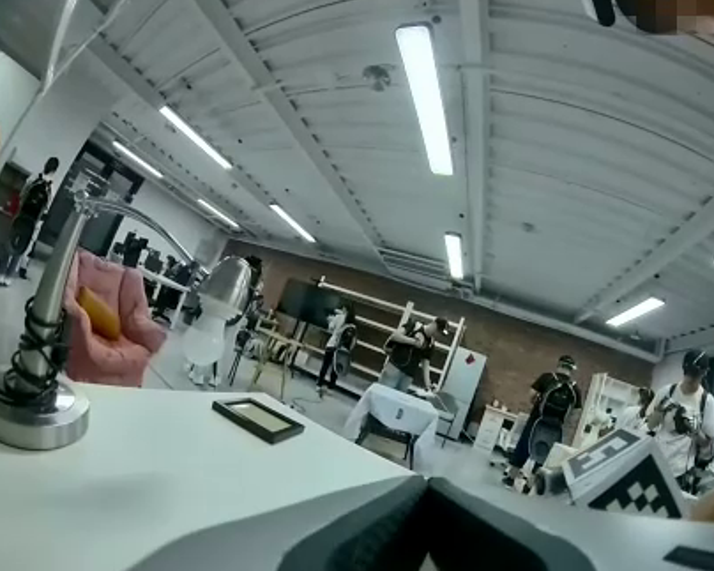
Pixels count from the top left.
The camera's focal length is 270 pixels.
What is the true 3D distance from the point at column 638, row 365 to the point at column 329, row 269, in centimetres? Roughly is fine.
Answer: 609 centimetres
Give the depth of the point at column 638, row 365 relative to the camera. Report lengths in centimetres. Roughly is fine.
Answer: 290 centimetres
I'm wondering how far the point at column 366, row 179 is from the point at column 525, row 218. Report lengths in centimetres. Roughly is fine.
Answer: 198 centimetres
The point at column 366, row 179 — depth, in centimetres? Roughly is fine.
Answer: 344 centimetres
